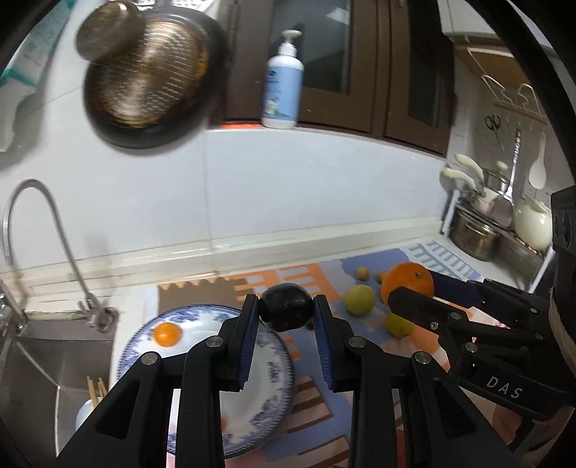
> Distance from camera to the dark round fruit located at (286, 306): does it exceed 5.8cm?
yes
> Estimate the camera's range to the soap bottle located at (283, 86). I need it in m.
0.283m, roughly.
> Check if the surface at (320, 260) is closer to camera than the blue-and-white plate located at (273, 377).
no
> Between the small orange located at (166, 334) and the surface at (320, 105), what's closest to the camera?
That would be the small orange located at (166, 334).
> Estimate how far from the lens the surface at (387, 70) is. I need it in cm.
I'd say 36.7cm.
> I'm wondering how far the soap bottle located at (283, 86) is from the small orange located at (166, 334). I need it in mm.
392mm or so.
